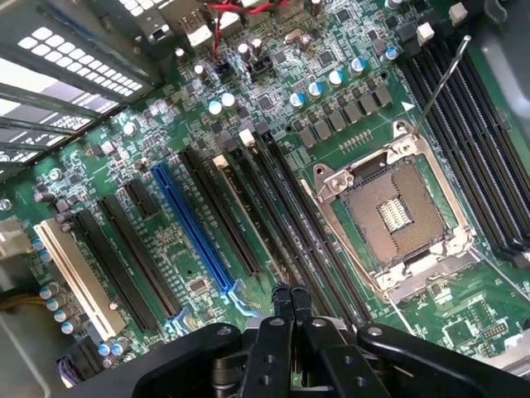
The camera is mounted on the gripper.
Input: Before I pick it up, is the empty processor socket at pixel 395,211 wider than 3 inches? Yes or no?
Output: no
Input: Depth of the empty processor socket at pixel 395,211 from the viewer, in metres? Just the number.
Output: 0.207
